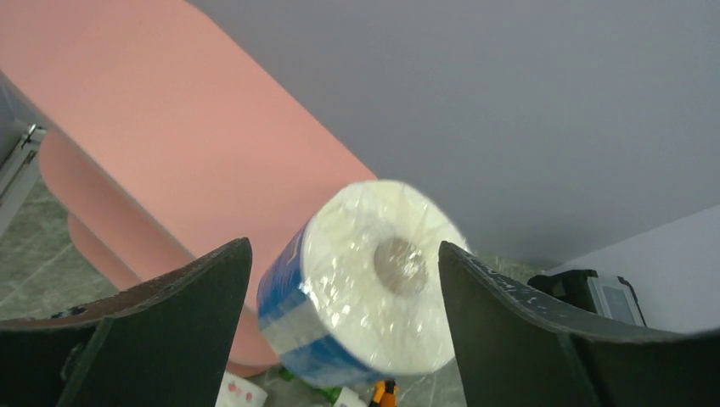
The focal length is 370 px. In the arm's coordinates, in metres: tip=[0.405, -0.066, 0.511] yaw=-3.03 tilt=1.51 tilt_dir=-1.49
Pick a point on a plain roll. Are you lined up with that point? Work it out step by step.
Plain roll: pixel (353, 320)
Going straight down, the gripper lands at: (312, 279)
Offset right in the picture: about 0.022 m
Offset up in the picture: about -0.016 m
Picture right, in the arm's axes = (cos(yaw), sin(yaw)) = (cos(-3.03), sin(-3.03)) = (-0.994, -0.111)
Picture up, in the arm's axes = (-sin(yaw), cos(yaw)) = (0.111, -0.994)
Move = offset right * picture right + offset up * picture up = 0.022 * (-0.994, -0.111) + (-0.016) * (0.111, -0.994) = (-0.024, 0.013) m
Target = tip + move = (0.405, -0.066) + (-0.024, 0.013) = (0.381, -0.053) m
Distance to move = sqrt((-0.024)^2 + 0.013^2) = 0.027 m
Lined up (within 0.02 m)? 0.027 >= 0.02, so no
